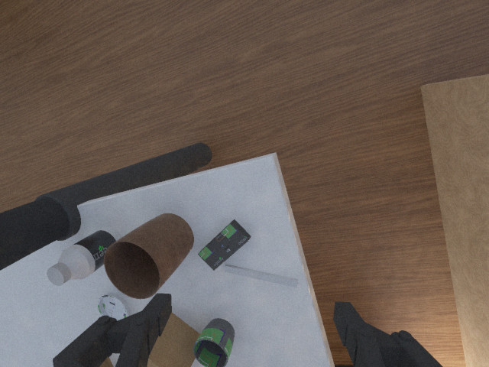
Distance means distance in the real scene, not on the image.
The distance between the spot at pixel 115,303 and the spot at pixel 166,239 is 25.9 cm.
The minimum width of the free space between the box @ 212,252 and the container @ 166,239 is 1.4 cm.
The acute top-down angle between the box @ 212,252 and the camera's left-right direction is 47°.
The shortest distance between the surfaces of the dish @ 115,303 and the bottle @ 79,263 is 8.3 cm.
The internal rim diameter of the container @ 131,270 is 8.3 cm.
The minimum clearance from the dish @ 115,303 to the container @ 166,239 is 14.4 cm.
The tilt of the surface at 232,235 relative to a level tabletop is 0°.
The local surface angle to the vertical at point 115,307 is 90°.
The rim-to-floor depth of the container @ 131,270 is 9.5 cm.
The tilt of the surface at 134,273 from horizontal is 89°.
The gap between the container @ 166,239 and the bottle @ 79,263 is 5.7 cm.
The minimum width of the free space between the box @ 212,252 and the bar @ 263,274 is 0.7 cm.
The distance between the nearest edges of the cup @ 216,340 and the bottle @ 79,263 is 19.3 cm.
